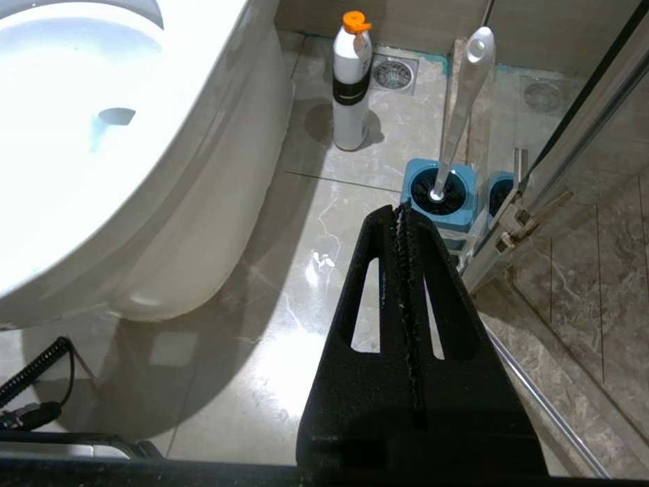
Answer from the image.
Estimate the camera's range to the spot at (122, 317).
(a) 0.091 m
(b) 0.367 m
(c) 0.182 m
(d) 0.737 m
d
Quick one: how much further out is the spot at (79, 357) than the spot at (62, 71)?
(a) 0.087 m
(b) 0.138 m
b
Give an estimate of the distance between the spot at (17, 291) and the spot at (79, 357).
(a) 0.441 m
(b) 0.844 m
(c) 3.081 m
(d) 1.612 m
a
Give me the depth of the spot at (296, 214).
(a) 0.430 m
(b) 0.798 m
(c) 1.482 m
(d) 2.752 m
b
what is distance of the spot at (638, 207) to the camera
(a) 0.763 m
(b) 1.462 m
a
I want the one farther from the camera, the spot at (618, 81) or the spot at (17, 291).
(a) the spot at (618, 81)
(b) the spot at (17, 291)
b
